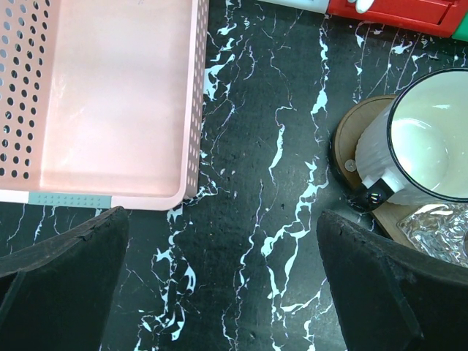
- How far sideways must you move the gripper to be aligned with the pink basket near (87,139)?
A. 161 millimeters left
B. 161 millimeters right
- A
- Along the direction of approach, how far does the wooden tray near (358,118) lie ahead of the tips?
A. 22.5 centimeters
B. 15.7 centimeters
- B
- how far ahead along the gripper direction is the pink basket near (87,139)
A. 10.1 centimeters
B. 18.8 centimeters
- B
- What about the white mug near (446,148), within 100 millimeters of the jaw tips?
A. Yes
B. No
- B
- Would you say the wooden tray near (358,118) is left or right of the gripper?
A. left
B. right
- B
